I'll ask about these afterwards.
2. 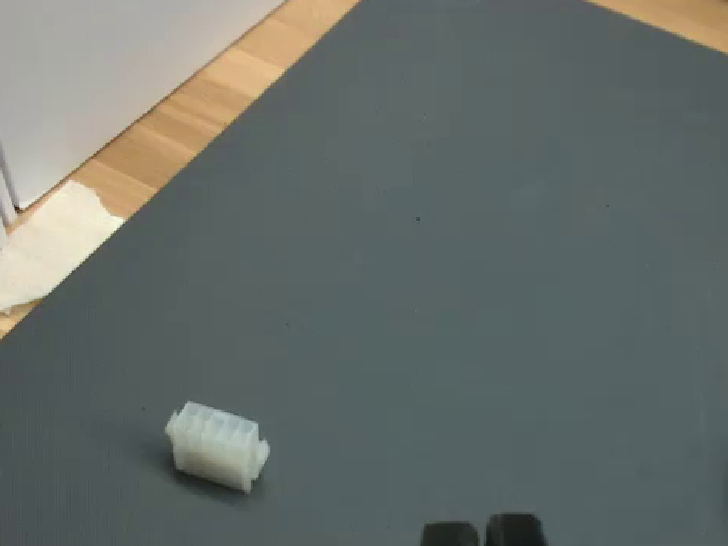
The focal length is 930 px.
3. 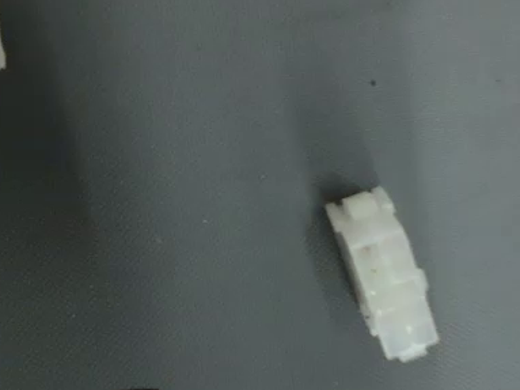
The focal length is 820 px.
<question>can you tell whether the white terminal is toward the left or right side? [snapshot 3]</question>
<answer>Right.</answer>
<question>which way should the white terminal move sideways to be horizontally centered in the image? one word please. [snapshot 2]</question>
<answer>Right.</answer>
